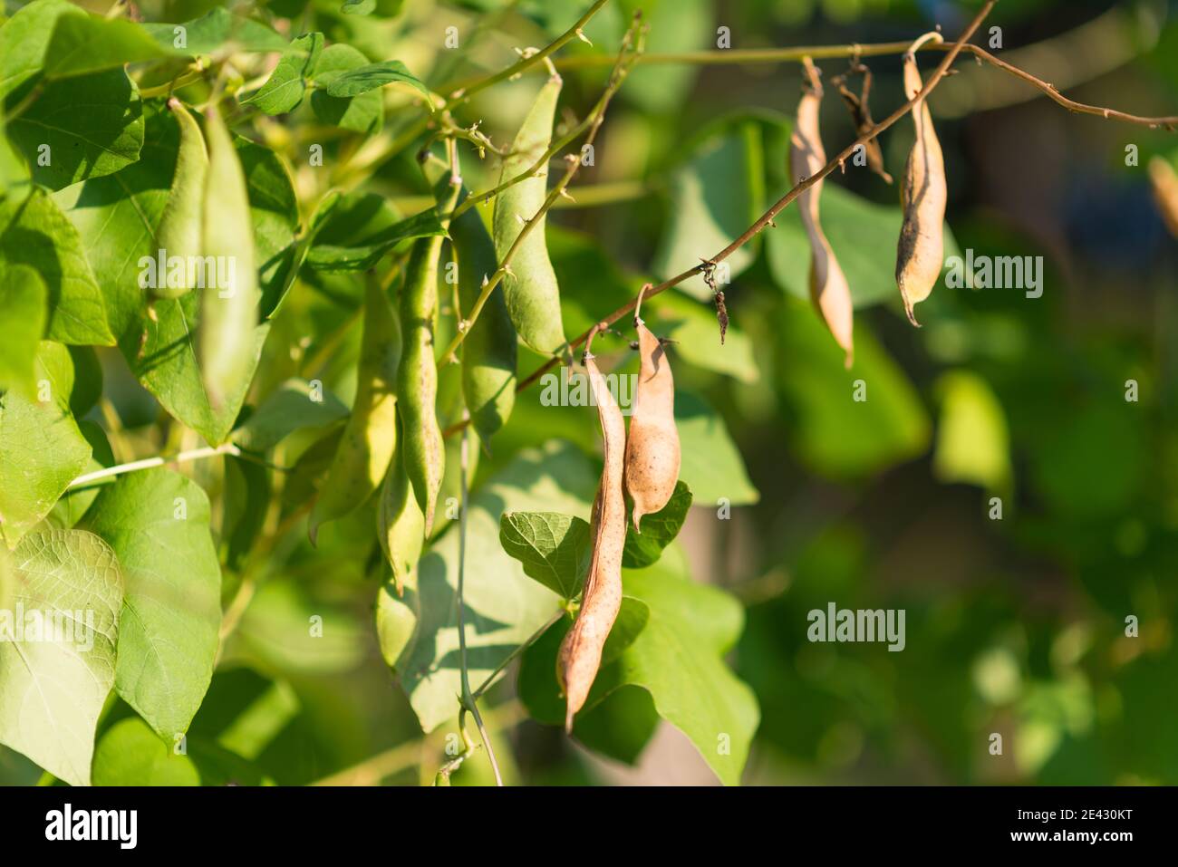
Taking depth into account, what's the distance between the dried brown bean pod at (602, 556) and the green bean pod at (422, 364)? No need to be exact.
8 cm.
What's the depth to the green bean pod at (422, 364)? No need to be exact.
45 cm.
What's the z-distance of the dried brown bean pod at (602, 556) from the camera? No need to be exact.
43 cm.
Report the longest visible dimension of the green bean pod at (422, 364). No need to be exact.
11 cm.
